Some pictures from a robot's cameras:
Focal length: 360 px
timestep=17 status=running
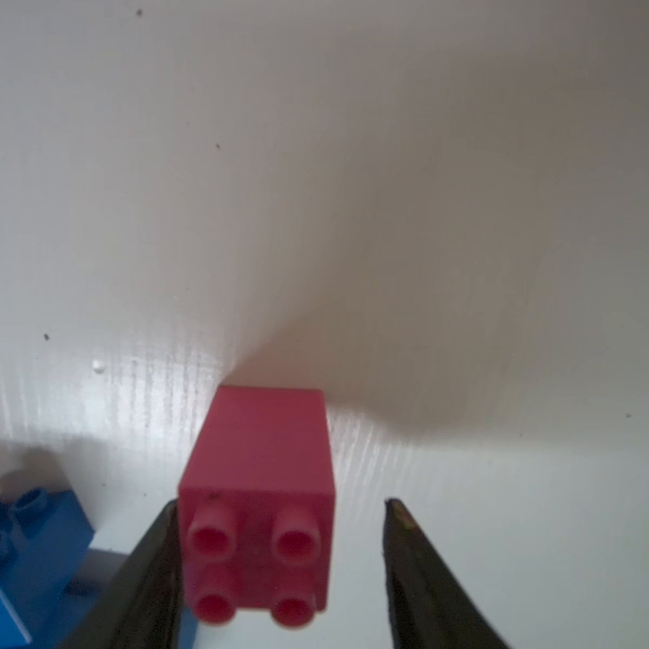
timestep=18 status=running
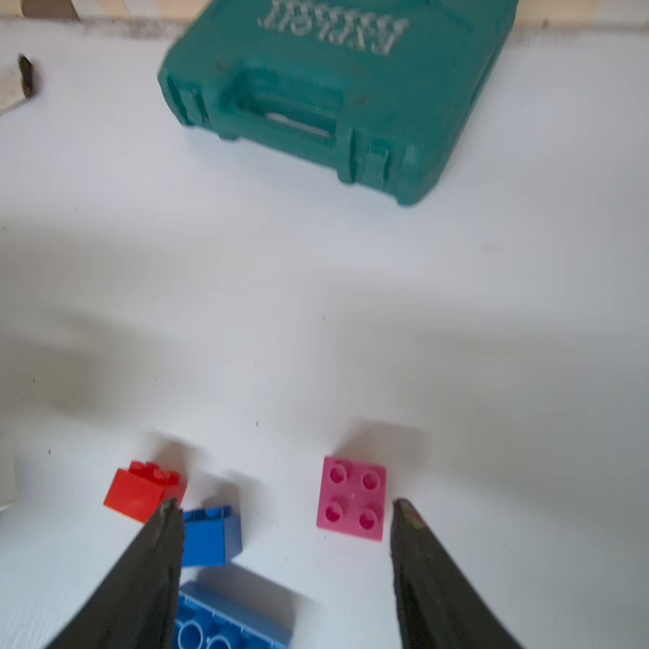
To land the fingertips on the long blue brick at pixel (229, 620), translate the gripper 3 centimetres to the left, 12 centimetres down and 4 centimetres forward.
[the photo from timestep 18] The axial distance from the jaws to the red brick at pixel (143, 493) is 8 centimetres.
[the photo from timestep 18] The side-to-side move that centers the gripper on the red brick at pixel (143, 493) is 8 centimetres to the left.
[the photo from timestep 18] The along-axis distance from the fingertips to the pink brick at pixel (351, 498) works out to 6 centimetres.
